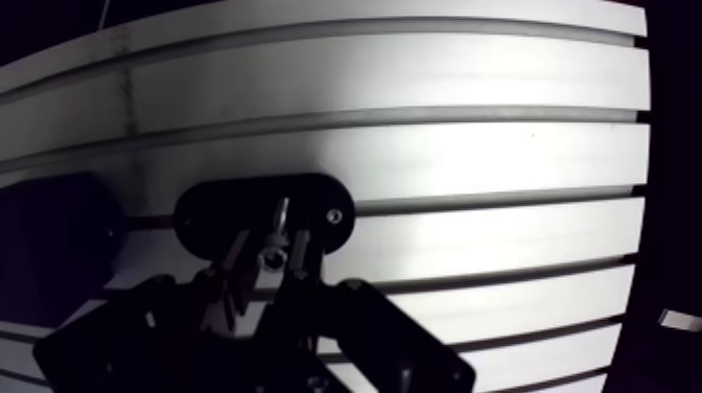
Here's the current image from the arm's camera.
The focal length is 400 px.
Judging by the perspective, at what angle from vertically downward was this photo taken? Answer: 14 degrees.
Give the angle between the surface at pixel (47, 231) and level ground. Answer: 87 degrees.
